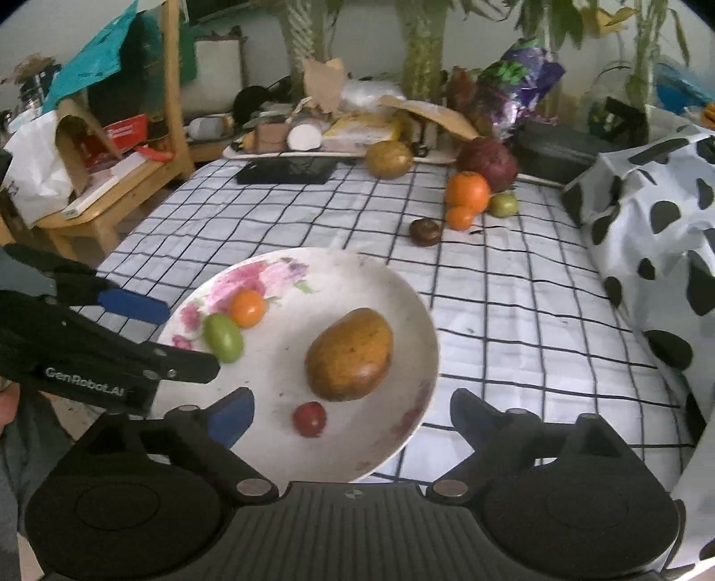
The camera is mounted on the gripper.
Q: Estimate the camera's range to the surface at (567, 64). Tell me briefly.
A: The surface at (567, 64) appears at a camera distance of 661 mm.
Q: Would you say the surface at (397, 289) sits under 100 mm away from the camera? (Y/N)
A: N
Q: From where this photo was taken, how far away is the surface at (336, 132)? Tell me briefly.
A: The z-distance from the camera to the surface at (336, 132) is 483 mm.
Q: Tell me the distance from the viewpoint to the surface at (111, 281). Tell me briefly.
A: The camera sees the surface at (111, 281) at a depth of 177 mm.
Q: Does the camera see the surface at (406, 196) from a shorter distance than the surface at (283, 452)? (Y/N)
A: N
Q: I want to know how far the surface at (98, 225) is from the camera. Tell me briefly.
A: The range from the camera to the surface at (98, 225) is 582 mm.
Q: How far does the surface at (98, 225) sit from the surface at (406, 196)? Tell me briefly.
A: The distance of the surface at (406, 196) from the surface at (98, 225) is about 679 mm.
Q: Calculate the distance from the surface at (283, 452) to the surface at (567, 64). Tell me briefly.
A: The surface at (567, 64) lies at a distance from the surface at (283, 452) of about 1204 mm.
